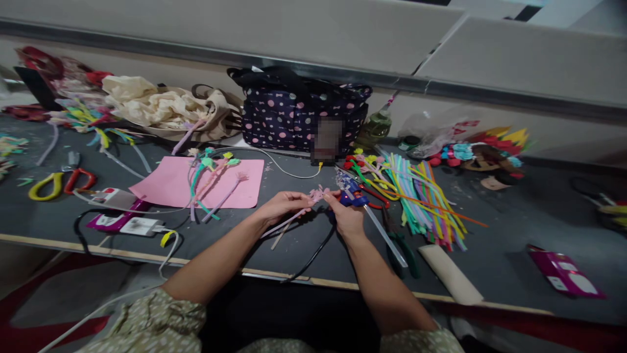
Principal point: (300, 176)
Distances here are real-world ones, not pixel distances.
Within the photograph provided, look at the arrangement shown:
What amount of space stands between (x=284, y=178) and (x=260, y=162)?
0.358ft

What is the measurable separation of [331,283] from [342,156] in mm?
427

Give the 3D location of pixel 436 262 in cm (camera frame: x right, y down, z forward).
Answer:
(28.7, 24.2, 32.7)

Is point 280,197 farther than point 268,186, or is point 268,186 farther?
point 268,186

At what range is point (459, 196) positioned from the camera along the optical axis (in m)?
0.50

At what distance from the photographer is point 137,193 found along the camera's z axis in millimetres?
361

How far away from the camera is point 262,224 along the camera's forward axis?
0.31 metres

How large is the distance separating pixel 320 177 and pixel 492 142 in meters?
0.63

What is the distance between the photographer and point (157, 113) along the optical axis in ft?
1.45

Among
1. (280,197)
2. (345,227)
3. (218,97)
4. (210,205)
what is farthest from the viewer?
(218,97)

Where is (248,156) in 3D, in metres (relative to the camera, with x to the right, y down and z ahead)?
(-0.175, -0.085, 0.511)

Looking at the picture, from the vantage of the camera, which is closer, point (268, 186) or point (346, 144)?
point (268, 186)

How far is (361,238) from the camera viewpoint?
29.0 cm

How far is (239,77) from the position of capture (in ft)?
1.29

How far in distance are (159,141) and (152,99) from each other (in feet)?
0.53

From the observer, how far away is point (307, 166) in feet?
1.63

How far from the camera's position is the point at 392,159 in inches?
20.85

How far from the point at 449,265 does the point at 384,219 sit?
15.7 cm

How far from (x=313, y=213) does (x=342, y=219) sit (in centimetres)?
11.2

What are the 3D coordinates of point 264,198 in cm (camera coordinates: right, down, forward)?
(-9.8, 7.9, 41.1)

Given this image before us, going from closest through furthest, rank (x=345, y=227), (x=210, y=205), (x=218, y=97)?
1. (x=345, y=227)
2. (x=210, y=205)
3. (x=218, y=97)

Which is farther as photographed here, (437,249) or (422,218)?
(422,218)

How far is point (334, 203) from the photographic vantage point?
0.32m
